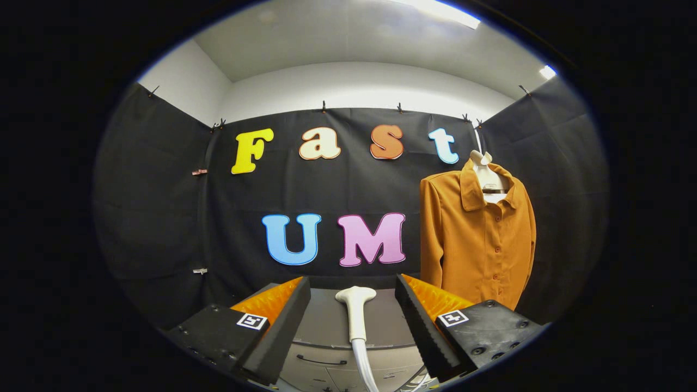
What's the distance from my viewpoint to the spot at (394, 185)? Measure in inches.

38.4 in

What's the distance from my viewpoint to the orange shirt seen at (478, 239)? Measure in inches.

14.4 in

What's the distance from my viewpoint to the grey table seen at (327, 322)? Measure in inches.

13.8 in

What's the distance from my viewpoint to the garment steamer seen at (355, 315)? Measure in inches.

13.0 in

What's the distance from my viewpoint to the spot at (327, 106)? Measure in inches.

41.1 in

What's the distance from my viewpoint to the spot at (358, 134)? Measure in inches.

39.8 in

